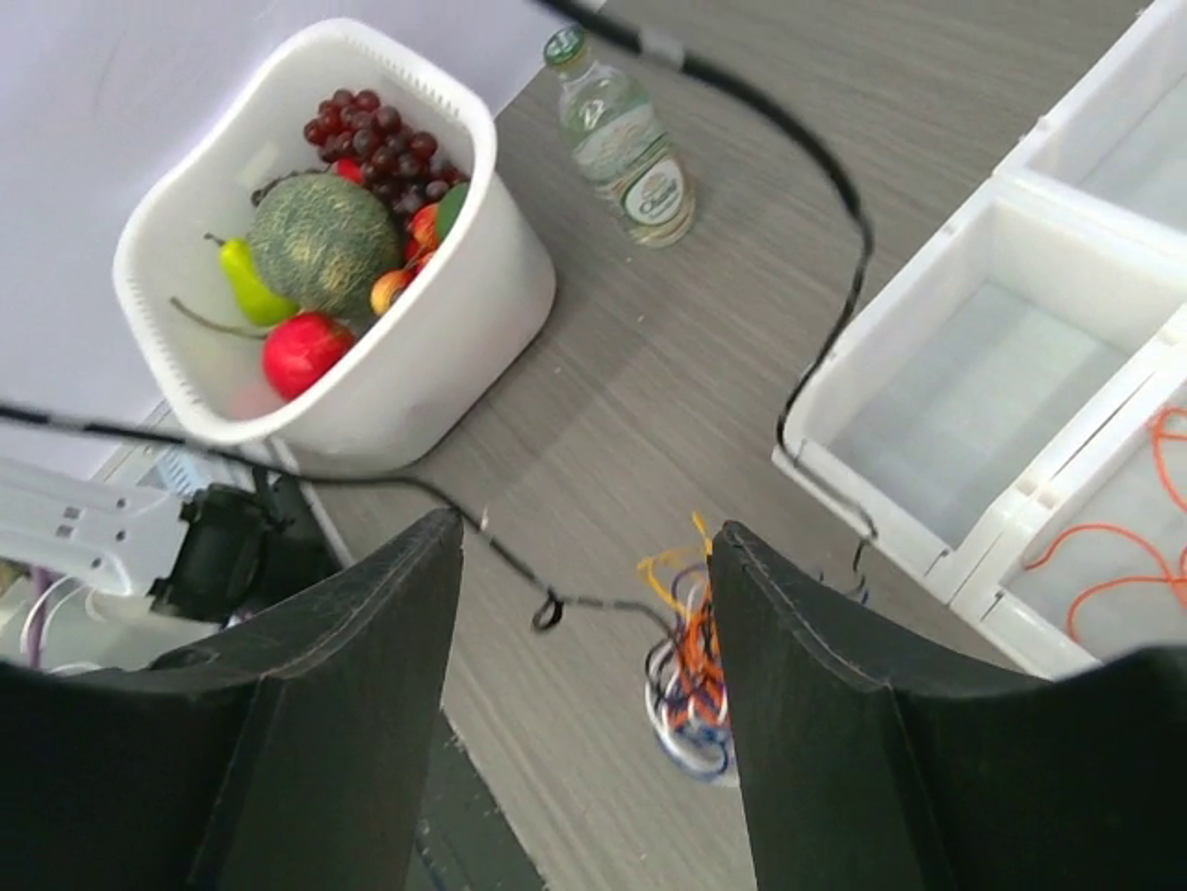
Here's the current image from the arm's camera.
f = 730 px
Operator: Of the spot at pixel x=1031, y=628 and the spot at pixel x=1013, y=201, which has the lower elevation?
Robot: the spot at pixel x=1031, y=628
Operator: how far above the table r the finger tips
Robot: about 11.7 inches
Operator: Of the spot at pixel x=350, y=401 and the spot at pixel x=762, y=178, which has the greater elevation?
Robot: the spot at pixel x=350, y=401
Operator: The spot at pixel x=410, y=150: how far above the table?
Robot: about 3.2 inches
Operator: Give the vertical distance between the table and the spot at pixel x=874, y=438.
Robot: about 0.0 inches
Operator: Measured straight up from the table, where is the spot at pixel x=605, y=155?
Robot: about 3.9 inches
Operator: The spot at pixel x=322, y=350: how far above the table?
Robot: about 2.4 inches
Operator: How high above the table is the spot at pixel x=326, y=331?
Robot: about 2.3 inches
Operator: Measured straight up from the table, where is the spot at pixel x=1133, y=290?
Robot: about 2.3 inches
